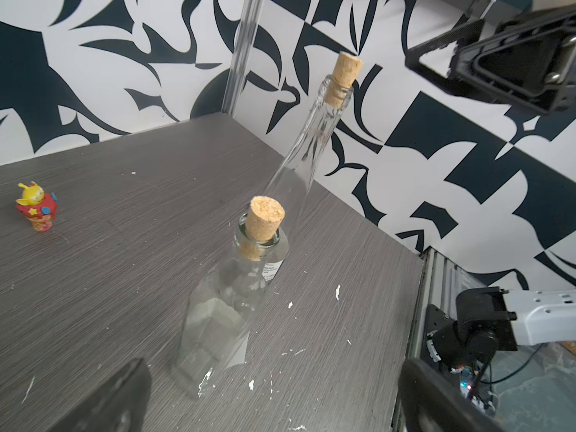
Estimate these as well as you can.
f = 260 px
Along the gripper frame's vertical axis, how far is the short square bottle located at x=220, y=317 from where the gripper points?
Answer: 6 centimeters down.
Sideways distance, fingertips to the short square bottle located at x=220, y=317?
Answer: 4 centimeters to the left.
